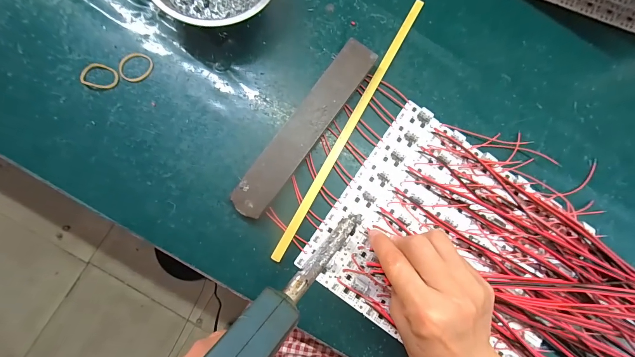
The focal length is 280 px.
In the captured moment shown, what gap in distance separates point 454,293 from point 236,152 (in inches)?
8.57

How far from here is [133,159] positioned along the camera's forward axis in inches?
10.67

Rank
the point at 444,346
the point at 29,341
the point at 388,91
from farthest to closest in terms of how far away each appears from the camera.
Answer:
the point at 29,341, the point at 388,91, the point at 444,346

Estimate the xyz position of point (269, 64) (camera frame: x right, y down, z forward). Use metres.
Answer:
(-0.050, -0.119, 0.294)

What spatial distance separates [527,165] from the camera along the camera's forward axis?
0.989ft

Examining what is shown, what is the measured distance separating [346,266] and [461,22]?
0.29 metres

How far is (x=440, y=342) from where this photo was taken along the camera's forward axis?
0.620 feet

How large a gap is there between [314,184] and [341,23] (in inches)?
7.02

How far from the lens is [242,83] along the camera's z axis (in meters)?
0.29

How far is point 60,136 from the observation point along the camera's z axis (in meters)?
0.27

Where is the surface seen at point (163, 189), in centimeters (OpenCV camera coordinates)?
(-14.7, 1.0, 26.9)

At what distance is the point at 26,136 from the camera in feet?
0.88

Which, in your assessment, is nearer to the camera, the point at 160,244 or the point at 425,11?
the point at 160,244

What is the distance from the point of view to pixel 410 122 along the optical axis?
29.4 cm

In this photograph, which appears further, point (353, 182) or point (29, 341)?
point (29, 341)

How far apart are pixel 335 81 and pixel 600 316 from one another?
1.126ft

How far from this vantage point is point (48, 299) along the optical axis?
35.50 inches

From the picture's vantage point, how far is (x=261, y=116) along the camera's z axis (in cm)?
28.4

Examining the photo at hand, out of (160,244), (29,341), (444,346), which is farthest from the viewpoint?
(29,341)

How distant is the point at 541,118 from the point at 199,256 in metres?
0.39

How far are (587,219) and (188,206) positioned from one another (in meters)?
0.41

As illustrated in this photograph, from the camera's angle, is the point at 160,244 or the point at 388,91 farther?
the point at 388,91

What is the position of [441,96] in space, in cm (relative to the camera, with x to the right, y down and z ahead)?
(13.3, -8.9, 30.4)
